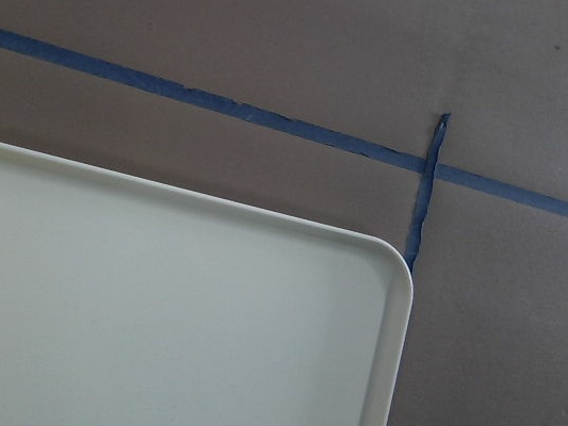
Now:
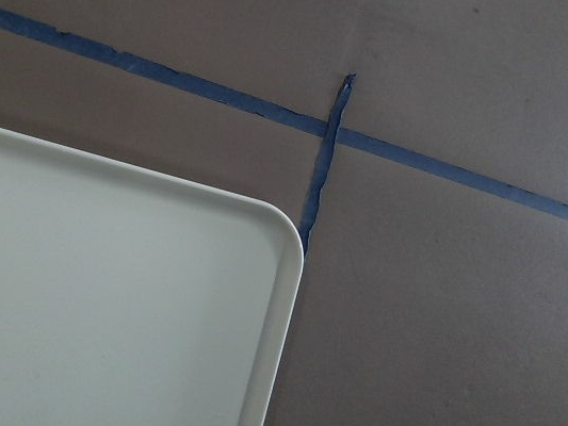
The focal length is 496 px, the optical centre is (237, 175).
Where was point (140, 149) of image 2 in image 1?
[259, 192]
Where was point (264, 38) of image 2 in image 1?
[366, 84]
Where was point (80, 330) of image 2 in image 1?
[212, 361]
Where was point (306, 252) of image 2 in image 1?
[412, 283]
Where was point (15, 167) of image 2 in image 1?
[152, 213]
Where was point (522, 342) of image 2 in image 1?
out of view
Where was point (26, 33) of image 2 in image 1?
[158, 91]
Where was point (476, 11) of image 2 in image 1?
[558, 48]
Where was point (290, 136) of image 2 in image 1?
[392, 174]
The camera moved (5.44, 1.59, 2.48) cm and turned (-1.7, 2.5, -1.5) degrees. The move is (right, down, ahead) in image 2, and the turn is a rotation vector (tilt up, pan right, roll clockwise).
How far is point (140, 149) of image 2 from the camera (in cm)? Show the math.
Same point in image 1: (259, 192)
Lens distortion: small
Corrected for the turn = (259, 192) rotated by (1.7, -2.5, 1.5) degrees = (237, 178)
Shift in x = 237 − 140 = 97 px
Pixels from centre = 237 − 237 = 0 px
Depth = (focal length × move right − pixels from centre × move ahead) / shift = (496 × 5.44 − 0 × 2.48) / 97 = (2698.24 − 0) / 97 = 2698.24 / 97 = 27.8 cm
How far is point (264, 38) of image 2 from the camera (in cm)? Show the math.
Same point in image 1: (366, 84)
Lens distortion: small
Corrected for the turn = (366, 84) rotated by (1.7, -2.5, 1.5) degrees = (346, 73)
Shift in x = 346 − 264 = 82 px
Pixels from centre = 346 − 237 = 109 px
Depth = (focal length × move right − pixels from centre × move ahead) / shift = (496 × 5.44 − 109 × 2.48) / 82 = (2698.24 − 270.32) / 82 = 2427.92 / 82 = 29.6 cm
